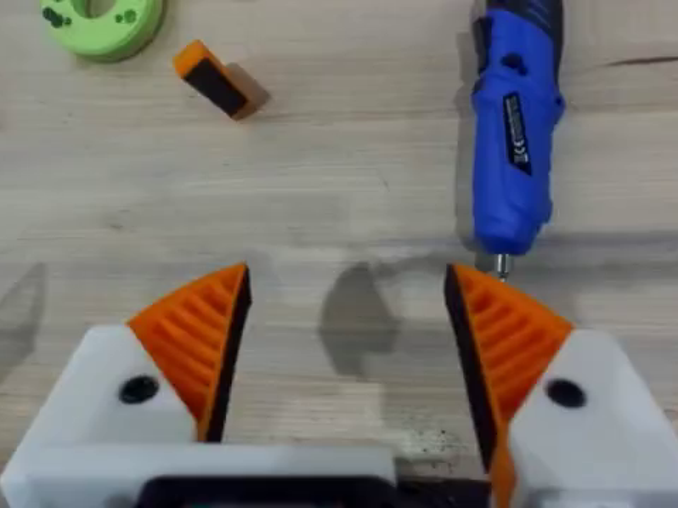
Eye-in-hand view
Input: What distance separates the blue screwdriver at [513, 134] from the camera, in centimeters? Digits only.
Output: 30.7
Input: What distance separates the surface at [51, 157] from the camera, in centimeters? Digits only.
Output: 39.7
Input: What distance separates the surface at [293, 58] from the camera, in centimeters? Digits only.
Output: 37.2
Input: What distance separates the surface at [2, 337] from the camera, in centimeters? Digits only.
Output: 40.2
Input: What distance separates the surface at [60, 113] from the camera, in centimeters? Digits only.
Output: 39.6
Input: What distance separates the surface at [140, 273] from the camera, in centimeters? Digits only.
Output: 38.6
